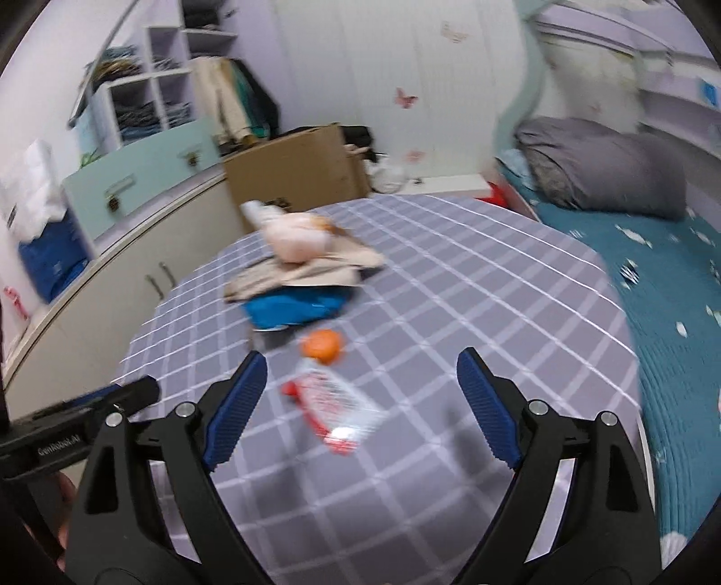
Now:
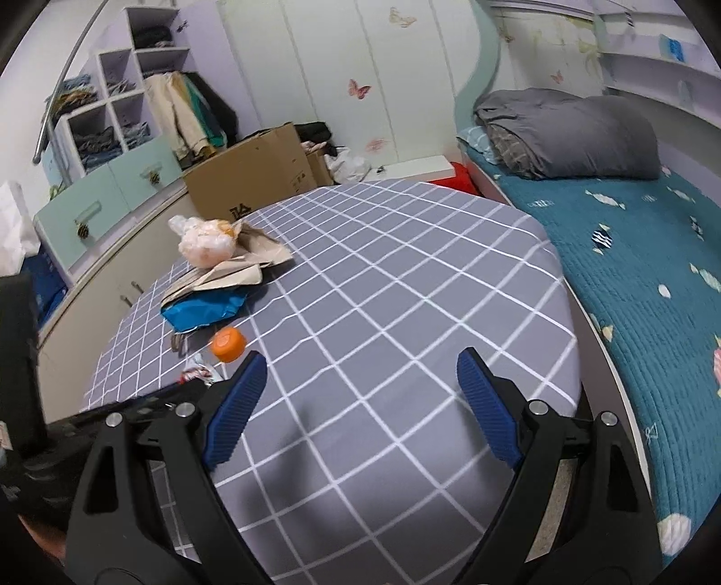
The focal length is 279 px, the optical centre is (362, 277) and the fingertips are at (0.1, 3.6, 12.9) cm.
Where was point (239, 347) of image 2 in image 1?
[334, 350]
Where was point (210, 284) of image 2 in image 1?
[302, 281]
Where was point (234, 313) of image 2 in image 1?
[322, 314]
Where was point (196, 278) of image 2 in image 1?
[279, 272]
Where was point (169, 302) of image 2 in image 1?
[254, 295]
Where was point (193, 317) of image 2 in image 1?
[278, 314]
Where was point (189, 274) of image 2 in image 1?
[261, 266]
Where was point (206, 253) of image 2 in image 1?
[301, 247]
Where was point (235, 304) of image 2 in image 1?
[323, 305]
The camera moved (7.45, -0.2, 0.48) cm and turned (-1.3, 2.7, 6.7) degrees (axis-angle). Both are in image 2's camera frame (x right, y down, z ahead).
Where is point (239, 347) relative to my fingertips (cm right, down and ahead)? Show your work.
Same point in image 1: (334, 350)
Lens distortion: too large to triangulate
Estimated depth: about 19.9 cm
Right of the camera: about -9.7 cm
Down from the camera: about 5.5 cm
Offset = (right, down, depth) - fingertips = (-9.7, 5.5, 19.9) - (0.1, 3.6, 12.9) = (-9.8, 1.9, 7.0) cm
Between the fingers? no
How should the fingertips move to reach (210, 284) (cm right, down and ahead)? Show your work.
Same point in image 1: (302, 281)
Lens distortion: too large to triangulate
Estimated depth: about 22.0 cm
Right of the camera: about -13.4 cm
Down from the camera: about 0.6 cm
Offset = (right, down, depth) - fingertips = (-13.4, 0.6, 22.0) - (0.1, 3.6, 12.9) = (-13.5, -3.0, 9.1) cm
Between the fingers? no
